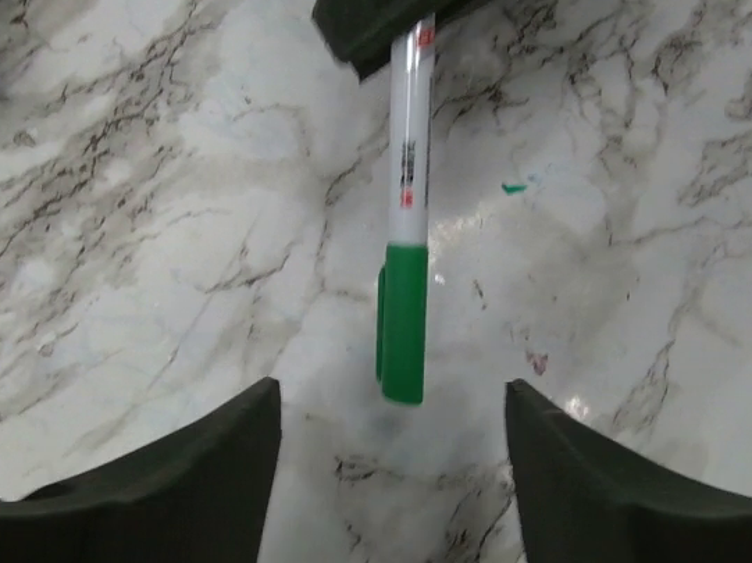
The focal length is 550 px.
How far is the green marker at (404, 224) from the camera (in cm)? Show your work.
True size: about 8.6 cm
Edges: (399, 402), (411, 31)
Apparent size = sqrt((411 - 399)^2 + (402 - 31)^2) = 371 px
Distance from the camera = focal length * true size / apparent size = 550 * 8.6 / 371 = 12.7 cm
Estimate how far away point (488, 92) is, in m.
0.193
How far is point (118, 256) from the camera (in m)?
0.173
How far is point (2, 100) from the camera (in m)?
0.177
